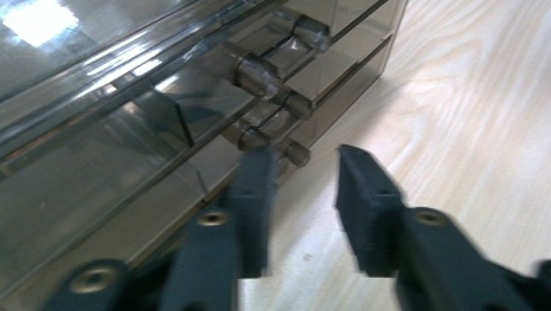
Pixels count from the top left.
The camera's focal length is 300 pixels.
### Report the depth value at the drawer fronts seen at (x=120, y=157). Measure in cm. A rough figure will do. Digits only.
7

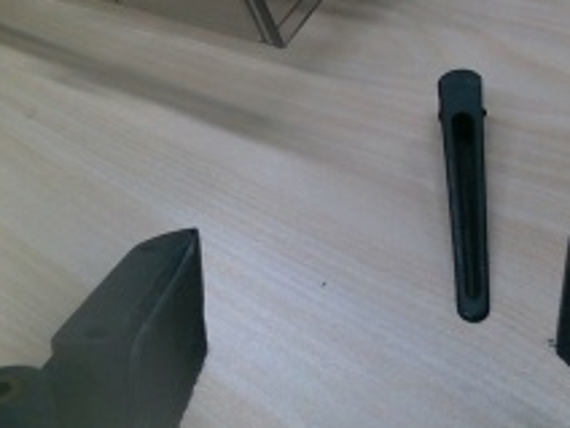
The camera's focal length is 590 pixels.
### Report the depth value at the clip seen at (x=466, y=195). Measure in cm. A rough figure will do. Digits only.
16

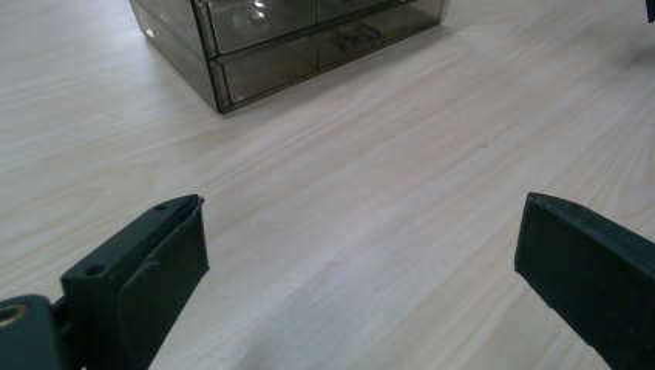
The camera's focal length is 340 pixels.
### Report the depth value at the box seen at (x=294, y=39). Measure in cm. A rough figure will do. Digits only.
22

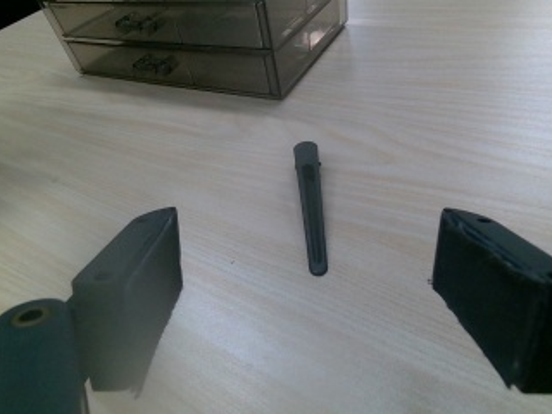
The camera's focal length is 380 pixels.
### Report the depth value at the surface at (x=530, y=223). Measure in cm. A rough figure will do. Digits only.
17

